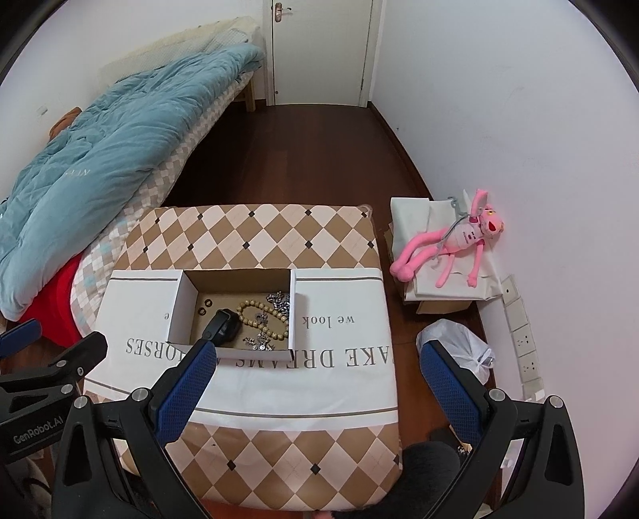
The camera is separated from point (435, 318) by 88.3 centimetres.
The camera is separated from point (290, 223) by 49.3 centimetres.
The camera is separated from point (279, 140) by 150.1 centimetres.
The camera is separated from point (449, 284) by 71.8 centimetres.
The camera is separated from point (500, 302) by 66.9 centimetres.
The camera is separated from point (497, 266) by 68.5 centimetres.
